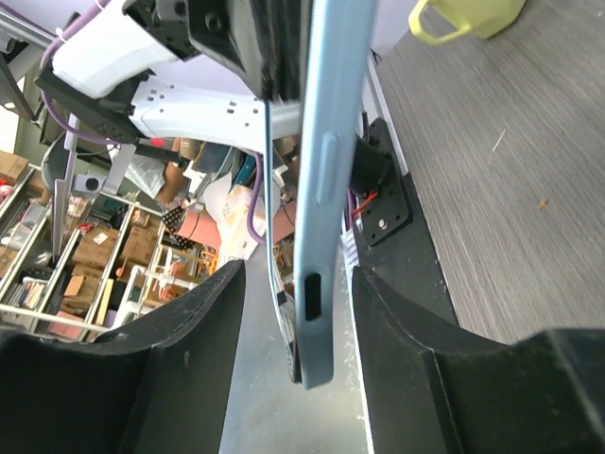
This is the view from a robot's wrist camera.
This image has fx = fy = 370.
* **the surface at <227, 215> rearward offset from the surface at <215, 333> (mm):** 652
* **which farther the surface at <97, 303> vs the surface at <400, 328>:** surface at <97, 303>
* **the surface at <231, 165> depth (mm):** 854
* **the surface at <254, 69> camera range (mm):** 109
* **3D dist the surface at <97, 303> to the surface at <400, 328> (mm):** 4027
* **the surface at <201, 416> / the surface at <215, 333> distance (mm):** 20
